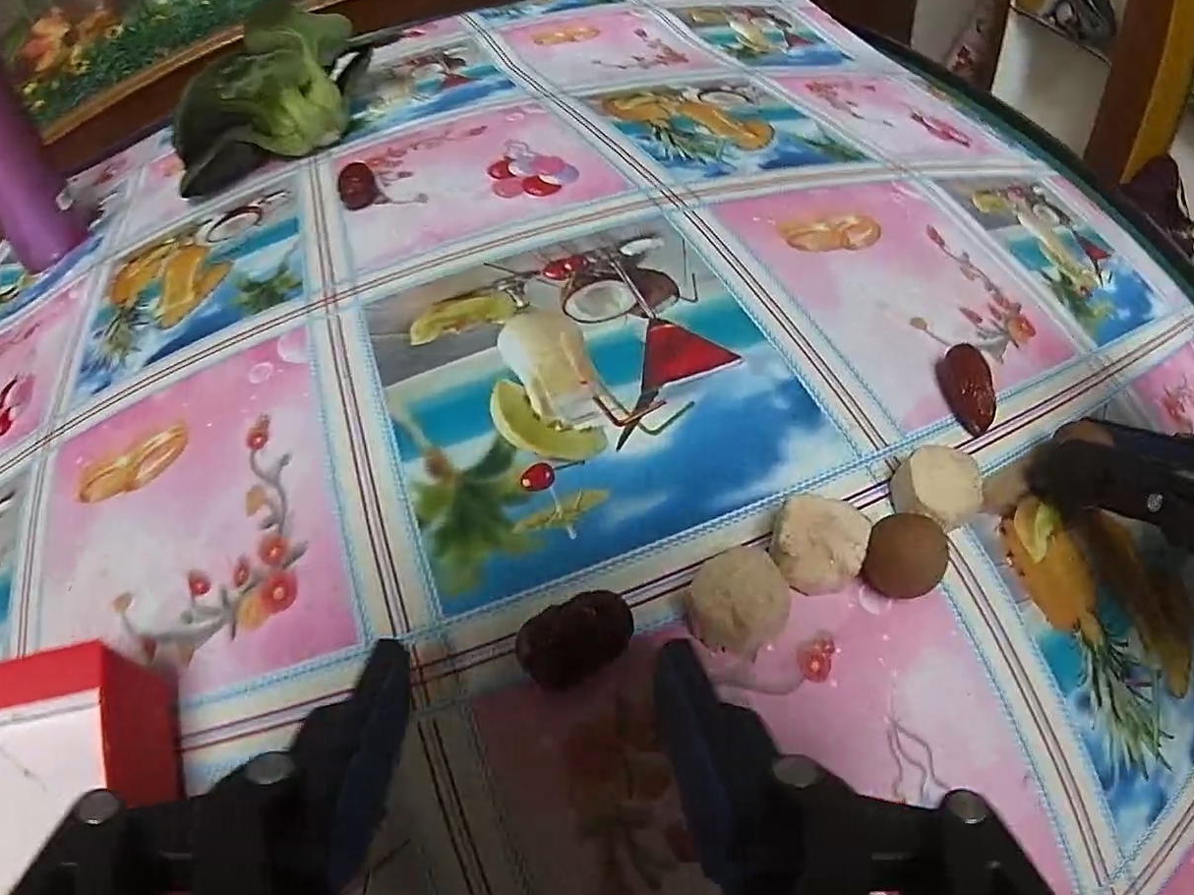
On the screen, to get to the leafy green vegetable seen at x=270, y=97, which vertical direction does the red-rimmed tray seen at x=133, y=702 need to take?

up

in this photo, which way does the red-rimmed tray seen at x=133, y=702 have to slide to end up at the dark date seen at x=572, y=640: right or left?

right

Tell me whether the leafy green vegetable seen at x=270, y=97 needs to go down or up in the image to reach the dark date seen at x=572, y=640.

down

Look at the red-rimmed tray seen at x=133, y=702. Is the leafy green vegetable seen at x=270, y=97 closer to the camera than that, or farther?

farther

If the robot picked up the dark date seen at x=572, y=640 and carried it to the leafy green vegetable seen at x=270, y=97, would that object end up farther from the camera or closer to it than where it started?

farther

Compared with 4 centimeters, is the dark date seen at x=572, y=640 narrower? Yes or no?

yes

